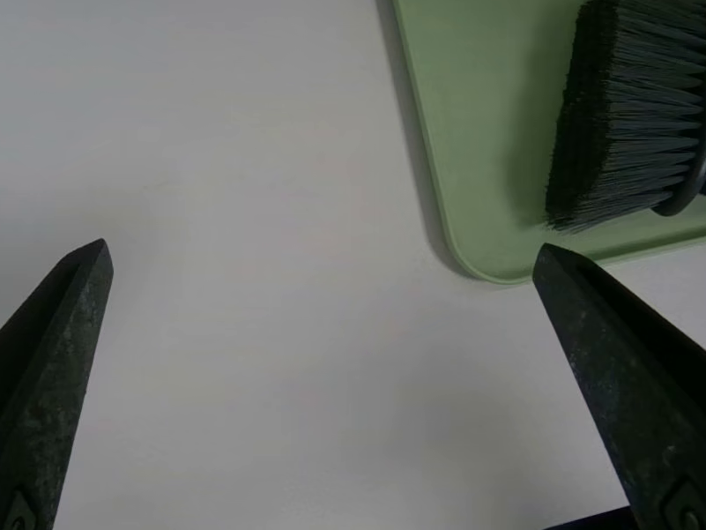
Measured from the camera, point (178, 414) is 29.4 cm away.
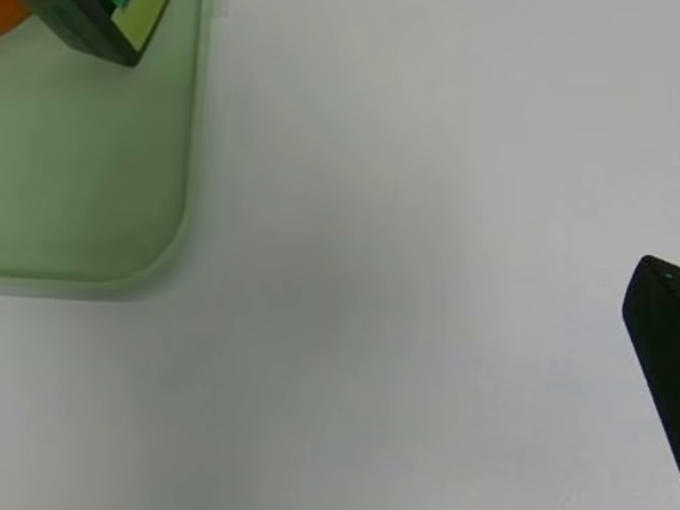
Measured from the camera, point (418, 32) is 34.7 cm away.
